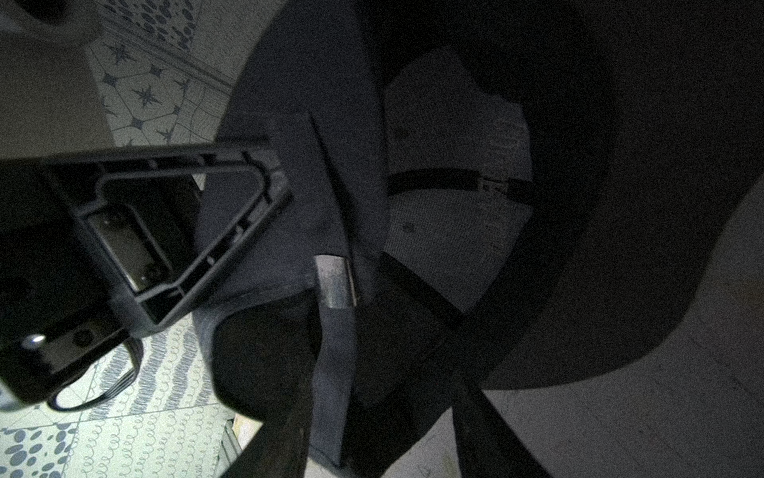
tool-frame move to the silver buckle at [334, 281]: Left 1.6 centimetres, up 3.1 centimetres, forward 1.5 centimetres
